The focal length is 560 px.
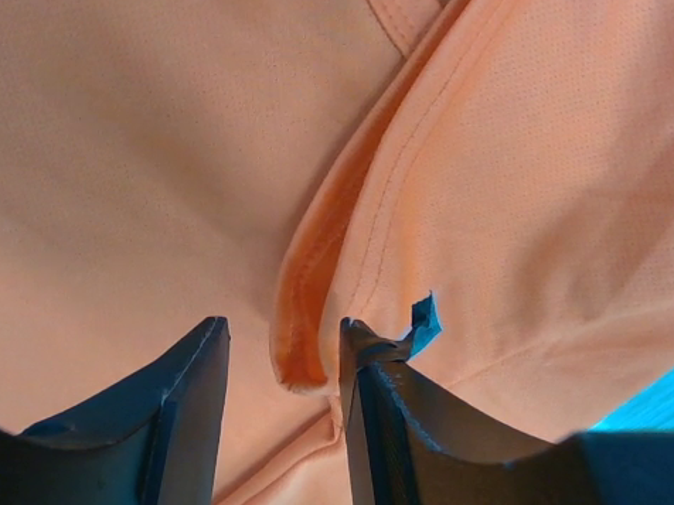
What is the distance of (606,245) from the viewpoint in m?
0.191

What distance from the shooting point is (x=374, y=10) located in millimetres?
147

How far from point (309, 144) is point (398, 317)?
0.064 meters

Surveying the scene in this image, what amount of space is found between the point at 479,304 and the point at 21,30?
6.38 inches

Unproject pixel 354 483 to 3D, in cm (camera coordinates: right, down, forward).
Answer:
(0.4, 5.3, 12.6)

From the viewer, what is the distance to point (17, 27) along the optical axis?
13.3 cm

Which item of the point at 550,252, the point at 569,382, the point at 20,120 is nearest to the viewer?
the point at 20,120

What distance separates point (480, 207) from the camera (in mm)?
181

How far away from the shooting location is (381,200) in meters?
0.163

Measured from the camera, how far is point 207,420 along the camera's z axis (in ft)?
0.369

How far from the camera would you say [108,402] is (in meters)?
0.085

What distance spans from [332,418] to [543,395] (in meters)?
0.085

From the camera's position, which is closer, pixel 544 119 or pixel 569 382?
pixel 544 119

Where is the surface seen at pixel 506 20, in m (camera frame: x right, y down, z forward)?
(0.045, -0.062, 0.154)

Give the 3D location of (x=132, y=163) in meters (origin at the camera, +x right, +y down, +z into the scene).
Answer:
(-0.058, -0.025, 0.154)

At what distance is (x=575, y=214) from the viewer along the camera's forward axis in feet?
0.618

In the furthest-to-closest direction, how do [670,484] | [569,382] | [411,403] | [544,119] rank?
[569,382] > [544,119] > [411,403] > [670,484]

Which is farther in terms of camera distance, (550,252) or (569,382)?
(569,382)

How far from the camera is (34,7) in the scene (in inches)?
5.19

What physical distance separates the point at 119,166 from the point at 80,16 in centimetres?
3.9

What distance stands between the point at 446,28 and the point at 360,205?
52 millimetres

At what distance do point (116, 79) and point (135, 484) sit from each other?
0.373 ft
